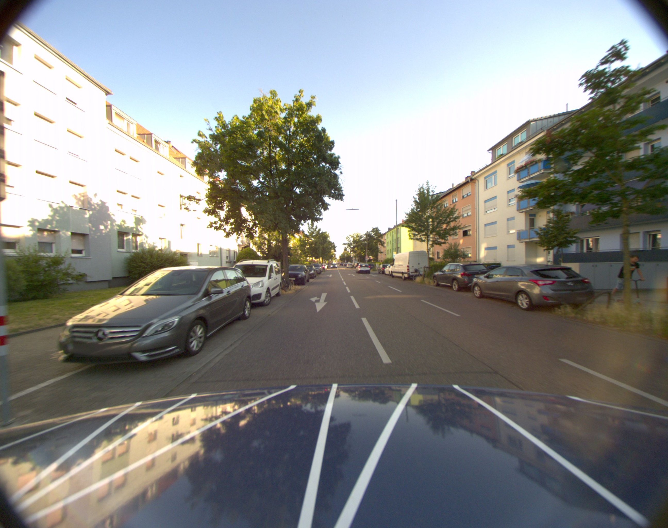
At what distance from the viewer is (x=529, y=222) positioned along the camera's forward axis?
22.5 m

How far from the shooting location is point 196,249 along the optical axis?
962 inches

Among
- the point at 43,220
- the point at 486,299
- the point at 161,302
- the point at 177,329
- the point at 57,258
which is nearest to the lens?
the point at 177,329

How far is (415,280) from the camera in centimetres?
1919

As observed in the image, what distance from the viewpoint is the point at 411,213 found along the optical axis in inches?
685

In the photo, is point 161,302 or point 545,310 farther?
point 545,310

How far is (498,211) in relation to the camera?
2615cm

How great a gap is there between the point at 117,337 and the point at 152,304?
3.23 ft

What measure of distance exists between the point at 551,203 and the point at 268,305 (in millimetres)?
9577

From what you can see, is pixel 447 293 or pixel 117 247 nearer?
pixel 447 293

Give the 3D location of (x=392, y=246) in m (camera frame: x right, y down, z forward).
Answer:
(18.42, -6.48, 75.03)

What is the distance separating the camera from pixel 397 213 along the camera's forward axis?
89.4 ft

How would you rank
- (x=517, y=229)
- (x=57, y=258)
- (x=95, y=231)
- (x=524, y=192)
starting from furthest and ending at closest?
1. (x=517, y=229)
2. (x=95, y=231)
3. (x=57, y=258)
4. (x=524, y=192)

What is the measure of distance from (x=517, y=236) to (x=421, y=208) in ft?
44.3

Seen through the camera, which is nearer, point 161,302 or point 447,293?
point 161,302

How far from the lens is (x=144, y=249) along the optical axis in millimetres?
17708

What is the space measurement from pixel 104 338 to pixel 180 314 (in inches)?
37.4

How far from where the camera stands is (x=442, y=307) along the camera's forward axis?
336 inches

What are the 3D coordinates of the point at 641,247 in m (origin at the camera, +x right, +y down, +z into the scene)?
(19.41, -1.22, 14.89)

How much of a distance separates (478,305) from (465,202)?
28973 millimetres

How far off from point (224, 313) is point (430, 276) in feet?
52.7

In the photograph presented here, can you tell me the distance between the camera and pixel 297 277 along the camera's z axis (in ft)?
56.7

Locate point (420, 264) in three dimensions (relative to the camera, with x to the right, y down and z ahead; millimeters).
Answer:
(7325, -209, 20124)
